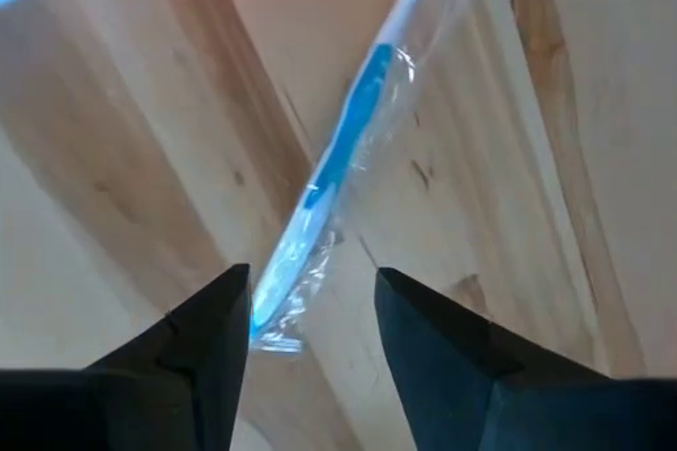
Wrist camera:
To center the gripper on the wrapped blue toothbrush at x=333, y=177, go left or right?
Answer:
Right.
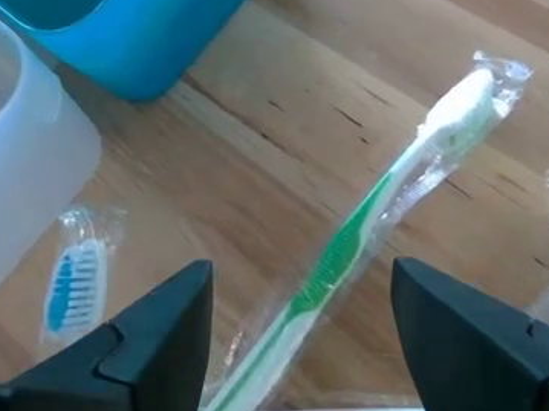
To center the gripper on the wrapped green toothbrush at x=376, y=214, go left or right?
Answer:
Right.
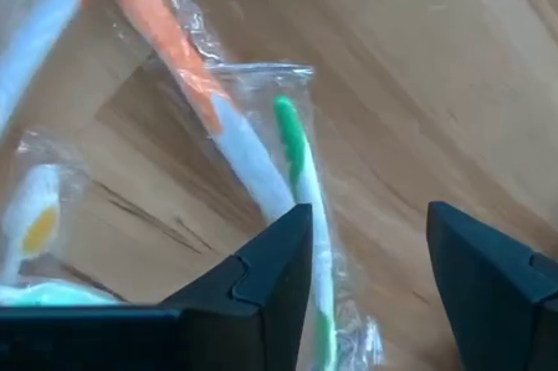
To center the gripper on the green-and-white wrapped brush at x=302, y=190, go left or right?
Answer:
Left.
